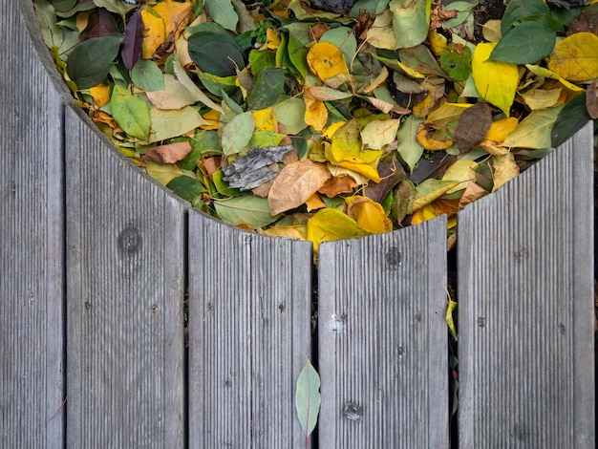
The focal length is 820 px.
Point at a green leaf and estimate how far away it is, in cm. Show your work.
Location: (308, 398)
Edge pixels: (306, 438), (309, 359)
Size in the image = sqrt((309 - 306)^2 + (438 - 359)^2) = 79 px
Physical size: about 8.7 cm
Depth = focal length * physical size / size in the image = 820 * 8.7 / 79 = 90.3 cm
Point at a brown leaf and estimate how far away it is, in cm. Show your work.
Location: (296, 184)
Edge pixels: (269, 205), (323, 164)
Size in the image = sqrt((323 - 269)^2 + (205 - 164)^2) = 68 px
Physical size: about 8.1 cm
Depth = focal length * physical size / size in the image = 820 * 8.1 / 68 = 97.7 cm
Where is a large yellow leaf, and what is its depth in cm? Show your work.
Location: (494, 77)
Edge pixels: (478, 44), (508, 116)
Size in the image = sqrt((508 - 478)^2 + (116 - 44)^2) = 78 px
Physical size: about 9.2 cm
Depth = focal length * physical size / size in the image = 820 * 9.2 / 78 = 96.7 cm
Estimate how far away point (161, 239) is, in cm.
91.3
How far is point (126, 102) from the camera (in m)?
1.01
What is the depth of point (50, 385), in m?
0.93
